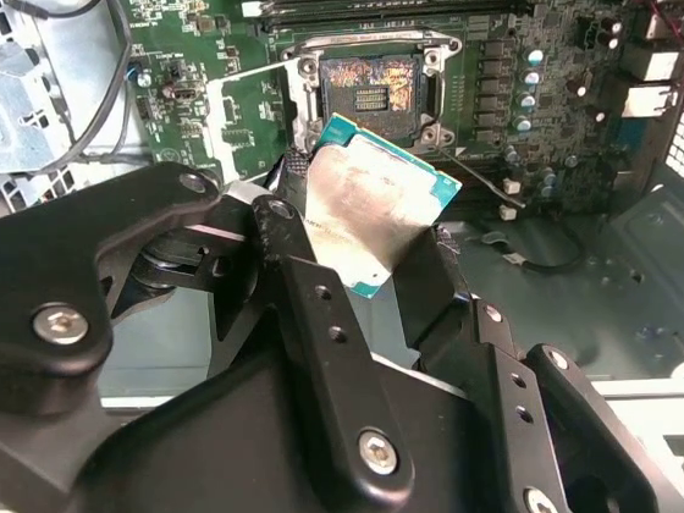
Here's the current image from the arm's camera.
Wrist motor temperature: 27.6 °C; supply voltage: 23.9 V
<question>Compared with the chip located at (368,202), is the spot at pixel (641,387) closer to the camera?</question>
<answer>no</answer>
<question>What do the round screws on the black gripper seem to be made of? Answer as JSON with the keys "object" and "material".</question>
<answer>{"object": "screws", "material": "metal"}</answer>
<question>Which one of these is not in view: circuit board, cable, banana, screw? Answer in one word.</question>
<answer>Banana</answer>
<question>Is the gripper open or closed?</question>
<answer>Closed on an object</answer>
<question>depth of the spot at pixel (575,208)</question>
<answer>Its depth is about 13.2 inches.</answer>
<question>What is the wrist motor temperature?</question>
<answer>27.6 °C</answer>
<question>i need the depth for the spot at pixel (182,153)</question>
<answer>Looks like 12.2 inches.</answer>
<question>How far from the camera would you say the spot at pixel (590,481) is?</question>
<answer>It's 3.6 inches away.</answer>
